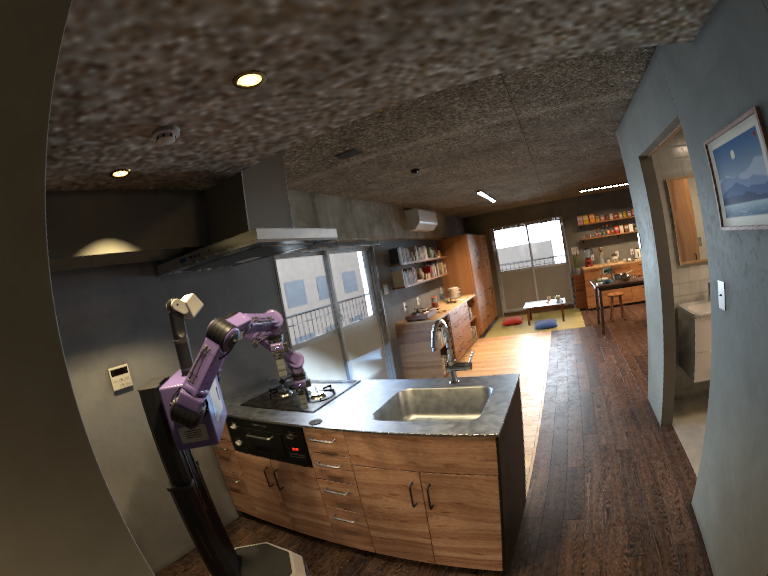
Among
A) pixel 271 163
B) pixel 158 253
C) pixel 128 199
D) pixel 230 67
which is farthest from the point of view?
pixel 271 163

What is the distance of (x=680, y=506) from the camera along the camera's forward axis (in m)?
1.29

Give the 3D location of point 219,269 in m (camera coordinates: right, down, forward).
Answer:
(-1.137, -0.128, 2.383)

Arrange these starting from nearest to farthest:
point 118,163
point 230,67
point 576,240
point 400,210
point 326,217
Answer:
point 230,67 → point 118,163 → point 326,217 → point 400,210 → point 576,240

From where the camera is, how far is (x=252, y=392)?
2.33 m

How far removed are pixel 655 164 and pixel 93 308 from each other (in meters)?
3.93

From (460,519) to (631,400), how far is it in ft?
7.51

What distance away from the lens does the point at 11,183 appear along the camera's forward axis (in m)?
0.19

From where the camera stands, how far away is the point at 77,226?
1214 millimetres

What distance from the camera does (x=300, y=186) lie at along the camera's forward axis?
295.8cm

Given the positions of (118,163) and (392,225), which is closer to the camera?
(118,163)

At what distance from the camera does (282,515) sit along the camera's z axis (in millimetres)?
1869

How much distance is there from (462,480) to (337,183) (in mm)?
2559

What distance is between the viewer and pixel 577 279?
6677 millimetres

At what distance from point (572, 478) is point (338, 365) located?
7.965ft

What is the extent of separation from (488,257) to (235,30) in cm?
755.8

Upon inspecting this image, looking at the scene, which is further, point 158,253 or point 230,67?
point 158,253

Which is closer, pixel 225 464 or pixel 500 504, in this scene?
pixel 500 504

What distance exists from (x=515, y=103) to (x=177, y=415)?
7.141ft

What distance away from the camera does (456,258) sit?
20.919 ft

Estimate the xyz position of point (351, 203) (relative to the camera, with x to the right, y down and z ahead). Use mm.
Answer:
(-343, -893, 3831)

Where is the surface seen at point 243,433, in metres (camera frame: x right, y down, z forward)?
(-0.798, 0.826, 1.887)

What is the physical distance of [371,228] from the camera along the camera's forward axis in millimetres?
4154
